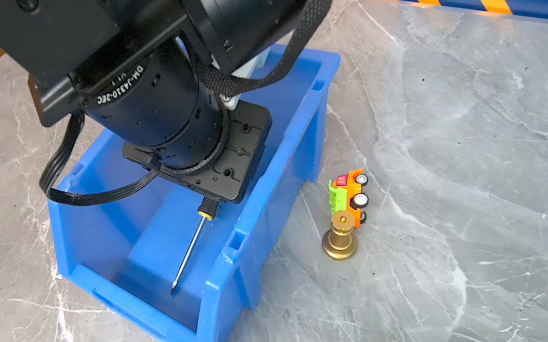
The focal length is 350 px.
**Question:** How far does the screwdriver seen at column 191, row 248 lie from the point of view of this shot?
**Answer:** 32.8 cm.

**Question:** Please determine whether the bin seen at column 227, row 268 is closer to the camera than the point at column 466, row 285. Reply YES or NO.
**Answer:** YES.

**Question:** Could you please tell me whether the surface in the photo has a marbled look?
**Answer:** Yes, the grey surface has a marbled look with pale veins.

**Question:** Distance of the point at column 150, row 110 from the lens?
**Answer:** 16.6 cm.

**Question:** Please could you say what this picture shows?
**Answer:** The picture shows black robotic equipment above a blue plastic bin, with a screwdriver, a colourful toy vehicle and a brass-coloured object on or around it.

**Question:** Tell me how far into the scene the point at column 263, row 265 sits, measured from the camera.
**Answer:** 31.8 cm.

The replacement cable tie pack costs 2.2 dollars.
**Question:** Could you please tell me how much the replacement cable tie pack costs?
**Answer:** The replacement cable tie pack costs 2.2 dollars.

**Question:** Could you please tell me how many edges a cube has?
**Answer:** A cube has 12 edges.

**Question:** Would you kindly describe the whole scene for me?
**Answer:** A black robotic device reaches in from the top of the view over an open blue plastic bin, with a screwdriver visible beneath it. To the right of the bin, a small colourful toy vehicle and a brass-coloured metal object rest on a grey marbled surface. A strip with blue and orange stripes runs along the top right edge.

